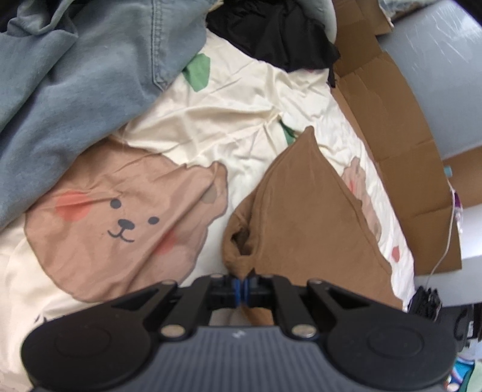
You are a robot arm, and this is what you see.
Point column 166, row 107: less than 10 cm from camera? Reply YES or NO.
NO
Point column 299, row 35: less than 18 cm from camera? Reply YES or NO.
NO
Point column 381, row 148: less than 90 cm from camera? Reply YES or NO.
YES
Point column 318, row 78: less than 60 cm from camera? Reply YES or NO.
YES
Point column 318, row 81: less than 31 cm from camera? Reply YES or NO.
NO
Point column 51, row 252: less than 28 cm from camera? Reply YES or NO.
YES
